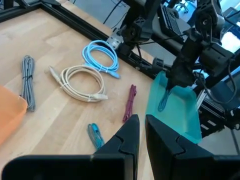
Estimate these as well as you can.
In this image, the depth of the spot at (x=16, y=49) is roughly 46.6 cm.
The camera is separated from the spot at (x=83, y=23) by 69.0 cm.
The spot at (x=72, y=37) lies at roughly 62.0 cm from the camera.
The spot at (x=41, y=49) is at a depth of 51.0 cm.
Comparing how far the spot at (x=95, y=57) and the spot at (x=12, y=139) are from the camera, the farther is the spot at (x=95, y=57).
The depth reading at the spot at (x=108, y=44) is 65.6 cm.
